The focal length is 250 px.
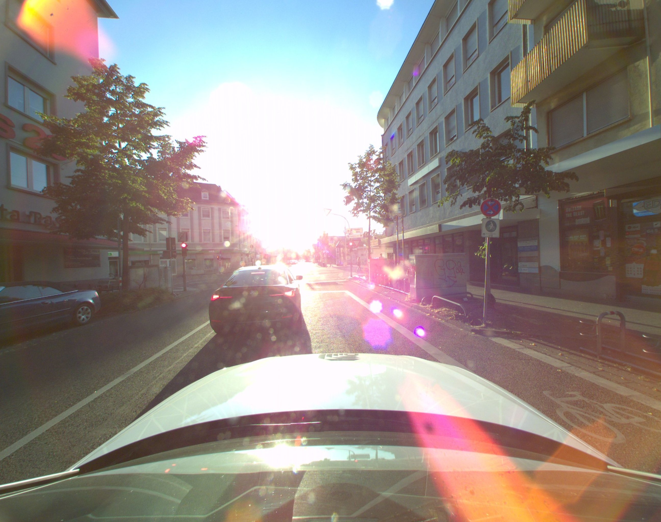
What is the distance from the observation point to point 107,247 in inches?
451

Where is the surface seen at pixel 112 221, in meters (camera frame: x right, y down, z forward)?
(-9.27, -1.57, 10.32)

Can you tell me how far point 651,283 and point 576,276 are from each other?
1.77 metres

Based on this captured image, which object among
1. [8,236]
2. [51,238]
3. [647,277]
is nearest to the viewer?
[647,277]

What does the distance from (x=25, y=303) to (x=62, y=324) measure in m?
1.09

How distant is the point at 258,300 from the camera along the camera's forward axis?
478cm

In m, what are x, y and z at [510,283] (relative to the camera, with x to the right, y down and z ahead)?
(8.26, 1.10, 11.61)

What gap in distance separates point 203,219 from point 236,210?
5341 mm

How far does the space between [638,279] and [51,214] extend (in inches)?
838

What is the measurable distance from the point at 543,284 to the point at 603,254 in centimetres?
216

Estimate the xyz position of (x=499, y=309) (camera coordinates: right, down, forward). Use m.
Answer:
(4.39, 1.33, 6.60)

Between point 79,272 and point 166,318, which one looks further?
point 79,272

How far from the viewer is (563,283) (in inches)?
338

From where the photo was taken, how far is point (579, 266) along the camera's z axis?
318 inches

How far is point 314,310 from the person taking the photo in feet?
25.5

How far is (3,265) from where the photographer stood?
392 inches

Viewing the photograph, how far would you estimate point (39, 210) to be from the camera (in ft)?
34.0

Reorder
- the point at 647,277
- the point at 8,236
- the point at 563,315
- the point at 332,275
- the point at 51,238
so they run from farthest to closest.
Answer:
the point at 332,275 > the point at 51,238 > the point at 8,236 > the point at 647,277 > the point at 563,315

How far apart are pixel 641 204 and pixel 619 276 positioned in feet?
6.53

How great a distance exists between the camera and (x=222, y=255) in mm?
39876

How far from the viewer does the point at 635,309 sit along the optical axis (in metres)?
5.99

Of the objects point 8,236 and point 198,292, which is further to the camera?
point 198,292

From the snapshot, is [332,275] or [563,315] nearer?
[563,315]
